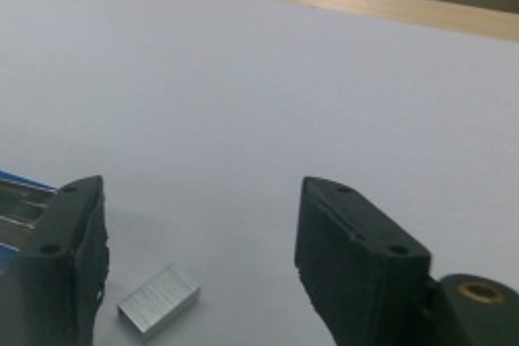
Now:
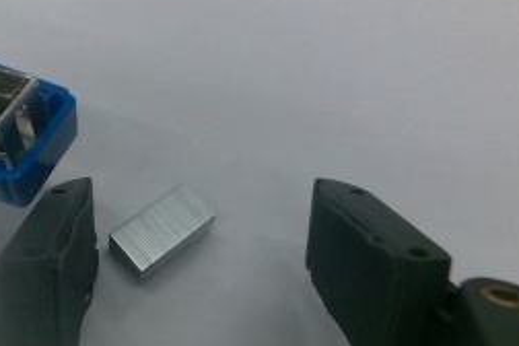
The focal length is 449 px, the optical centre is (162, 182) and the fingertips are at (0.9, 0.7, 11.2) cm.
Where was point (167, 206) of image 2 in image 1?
[162, 281]
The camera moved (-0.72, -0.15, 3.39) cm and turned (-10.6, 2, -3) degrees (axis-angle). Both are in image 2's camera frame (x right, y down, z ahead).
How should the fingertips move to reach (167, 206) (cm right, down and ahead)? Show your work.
In image 1: (162, 281)
Lens distortion: small
Without the rotation = (162, 281) rotated by (10.6, -2, 3) degrees = (144, 196)
Shift in x = 144 - 167 = -23 px
Pixels from centre = 144 - 162 = -18 px
Depth = (focal length × move right - pixels from centre × move ahead) / shift = (449 × (-0.72) - (-18) × 3.39) / (-23) = (-323.28 - (-61.02)) / (-23) = -262.26 / (-23) = 11.4 cm
Right of the camera = (x - centre x) × depth / focal length = (167 - 162) × 11.4 / 449 = 0.1 cm
Down from the camera = (y - centre y) × depth / focal length = (206 - 182) × 11.4 / 449 = 0.6 cm
Offset = (right, down, depth) - fingertips = (0.1, 0.6, 11.4) - (0.9, 0.7, 11.2) = (-0.8, -0.1, 0.2) cm
Between the fingers? yes
